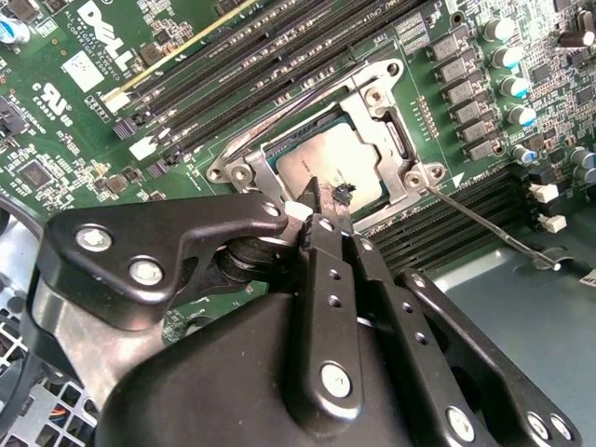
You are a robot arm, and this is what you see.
> Give me the depth of the small silver-grey square cpu at pixel (340,158). In cm, please.
17.1
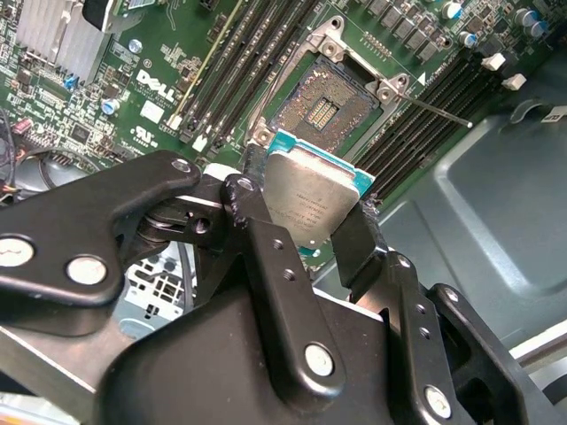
> Give me the depth of the thin locking lever at pixel (434,110). In cm, please.
23.3
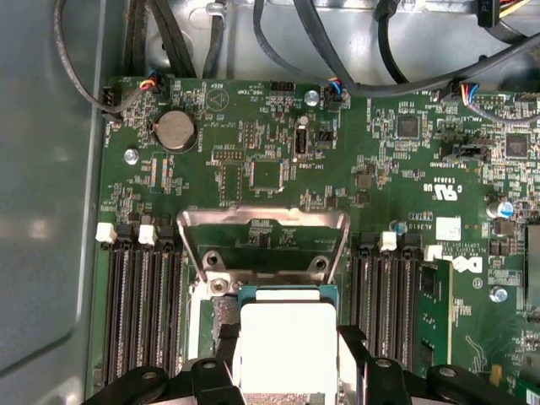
> Give me the depth of the cpu cover at pixel (263,215). In cm, please.
17.4
